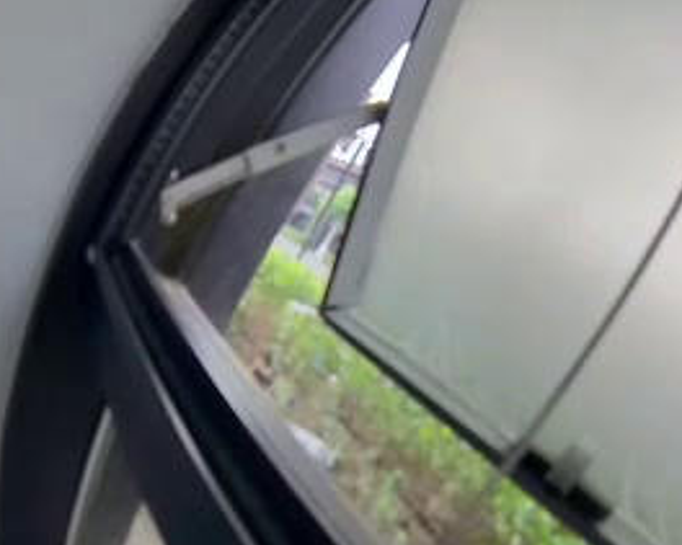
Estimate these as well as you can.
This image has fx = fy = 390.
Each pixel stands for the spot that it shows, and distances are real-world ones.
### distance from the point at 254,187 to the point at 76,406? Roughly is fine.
36 cm

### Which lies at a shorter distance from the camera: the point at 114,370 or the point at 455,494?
the point at 114,370

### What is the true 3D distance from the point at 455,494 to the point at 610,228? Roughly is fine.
139 cm

